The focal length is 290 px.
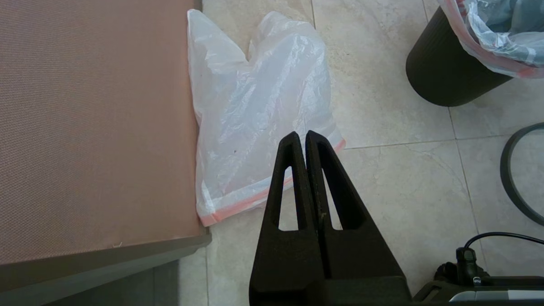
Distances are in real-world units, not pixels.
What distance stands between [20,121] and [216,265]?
1.737ft

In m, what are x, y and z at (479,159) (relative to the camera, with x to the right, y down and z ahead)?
(0.495, 0.015, 0.688)

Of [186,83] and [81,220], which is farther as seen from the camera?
[186,83]

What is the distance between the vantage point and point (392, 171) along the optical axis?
0.687m

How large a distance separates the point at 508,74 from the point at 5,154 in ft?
2.231

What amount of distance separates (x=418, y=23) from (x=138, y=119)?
773 millimetres

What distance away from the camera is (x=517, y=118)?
2.333 ft

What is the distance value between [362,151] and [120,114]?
532 millimetres

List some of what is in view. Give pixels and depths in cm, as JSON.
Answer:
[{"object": "bin", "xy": [446, 75], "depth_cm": 62.4}]

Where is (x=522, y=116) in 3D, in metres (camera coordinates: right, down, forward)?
(0.623, -0.091, 0.713)

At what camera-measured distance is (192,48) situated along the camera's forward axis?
2.030 feet

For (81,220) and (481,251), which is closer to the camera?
(81,220)

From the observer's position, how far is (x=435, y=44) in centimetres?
60.9

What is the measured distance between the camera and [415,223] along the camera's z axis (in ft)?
2.161

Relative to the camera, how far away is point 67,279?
250mm

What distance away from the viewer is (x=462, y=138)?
2.304 ft

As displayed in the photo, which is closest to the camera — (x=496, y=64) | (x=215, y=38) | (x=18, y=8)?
(x=18, y=8)

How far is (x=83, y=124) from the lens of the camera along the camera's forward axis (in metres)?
0.275
